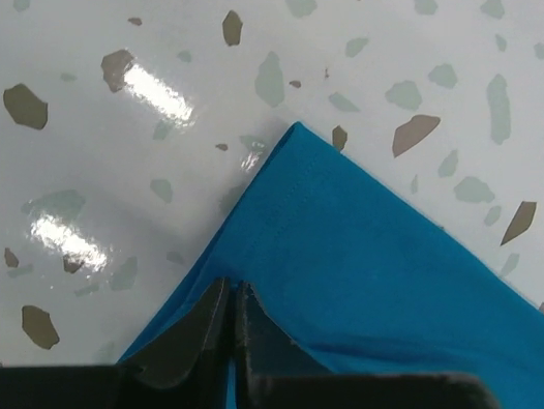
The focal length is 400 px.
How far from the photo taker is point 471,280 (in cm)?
19.8

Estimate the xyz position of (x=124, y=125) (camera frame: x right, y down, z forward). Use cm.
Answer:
(-6.1, -3.2, 16.5)

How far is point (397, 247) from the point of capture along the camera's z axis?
0.188 metres

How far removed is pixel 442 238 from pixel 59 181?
0.172 metres

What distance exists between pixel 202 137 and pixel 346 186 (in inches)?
2.62

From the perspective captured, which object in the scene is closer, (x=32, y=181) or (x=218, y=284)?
(x=218, y=284)

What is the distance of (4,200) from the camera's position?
0.159 m

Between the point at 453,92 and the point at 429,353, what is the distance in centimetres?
12.6

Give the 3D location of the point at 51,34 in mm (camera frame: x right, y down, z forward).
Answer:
(-87, -67, 157)

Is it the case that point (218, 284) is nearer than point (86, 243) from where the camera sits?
Yes

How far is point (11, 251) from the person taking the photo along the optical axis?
0.161 m

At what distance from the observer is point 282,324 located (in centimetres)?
18.4

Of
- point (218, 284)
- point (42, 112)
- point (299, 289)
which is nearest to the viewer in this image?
point (218, 284)

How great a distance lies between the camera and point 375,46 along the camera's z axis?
18.3cm

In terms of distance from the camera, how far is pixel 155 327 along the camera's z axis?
175 millimetres

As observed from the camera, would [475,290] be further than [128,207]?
Yes

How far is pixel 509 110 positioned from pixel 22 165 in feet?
0.724

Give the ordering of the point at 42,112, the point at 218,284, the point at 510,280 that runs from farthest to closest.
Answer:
the point at 510,280
the point at 42,112
the point at 218,284

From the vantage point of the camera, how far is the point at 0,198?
6.24 inches

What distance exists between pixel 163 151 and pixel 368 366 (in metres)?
0.139

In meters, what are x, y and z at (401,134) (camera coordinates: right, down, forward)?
(0.060, -0.032, 0.189)

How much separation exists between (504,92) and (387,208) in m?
0.081

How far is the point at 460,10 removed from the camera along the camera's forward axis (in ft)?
0.619
